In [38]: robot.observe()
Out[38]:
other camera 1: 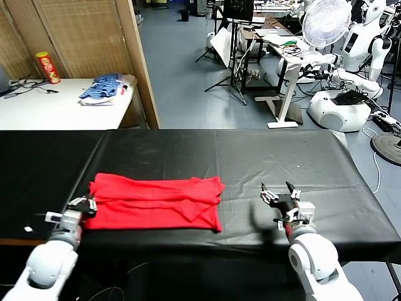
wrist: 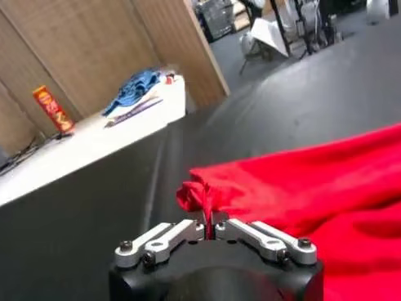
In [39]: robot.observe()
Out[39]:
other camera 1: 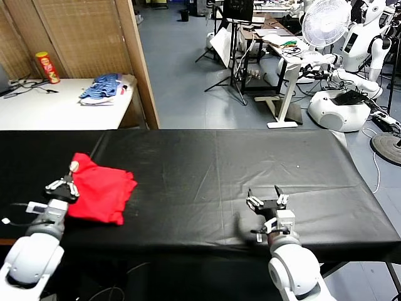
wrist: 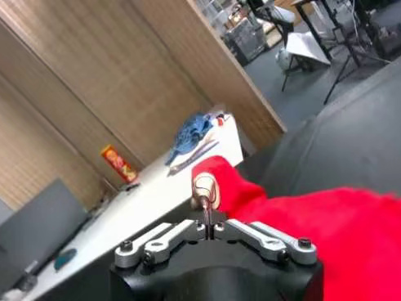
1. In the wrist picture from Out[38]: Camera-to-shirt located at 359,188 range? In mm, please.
248 mm
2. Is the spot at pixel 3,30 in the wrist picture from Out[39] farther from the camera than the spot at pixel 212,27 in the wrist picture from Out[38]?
no
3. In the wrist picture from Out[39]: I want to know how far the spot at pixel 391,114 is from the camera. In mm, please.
426 mm
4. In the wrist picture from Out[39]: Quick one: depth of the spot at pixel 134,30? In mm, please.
1273 mm
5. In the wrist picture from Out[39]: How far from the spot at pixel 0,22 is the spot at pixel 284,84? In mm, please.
3004 mm
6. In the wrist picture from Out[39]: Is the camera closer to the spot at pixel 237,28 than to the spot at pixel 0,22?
no
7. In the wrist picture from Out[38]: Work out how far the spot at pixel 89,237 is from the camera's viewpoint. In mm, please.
391 mm
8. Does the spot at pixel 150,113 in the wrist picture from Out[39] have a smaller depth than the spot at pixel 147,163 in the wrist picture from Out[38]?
no
